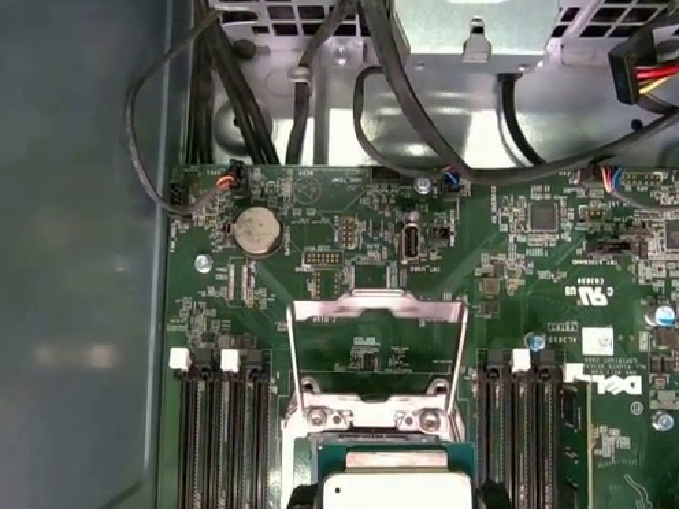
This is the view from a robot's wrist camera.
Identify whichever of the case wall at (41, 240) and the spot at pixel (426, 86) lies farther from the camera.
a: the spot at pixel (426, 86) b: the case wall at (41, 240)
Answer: a
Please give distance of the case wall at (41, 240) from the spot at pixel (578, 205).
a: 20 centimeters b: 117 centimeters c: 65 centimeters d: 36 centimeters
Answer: a
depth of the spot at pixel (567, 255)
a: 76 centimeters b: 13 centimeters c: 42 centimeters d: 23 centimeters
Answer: d
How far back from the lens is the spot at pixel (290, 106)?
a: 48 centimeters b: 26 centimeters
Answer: b
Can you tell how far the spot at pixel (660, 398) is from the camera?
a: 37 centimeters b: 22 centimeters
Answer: b
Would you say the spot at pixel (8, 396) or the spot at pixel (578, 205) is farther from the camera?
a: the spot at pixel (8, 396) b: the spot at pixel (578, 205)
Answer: b
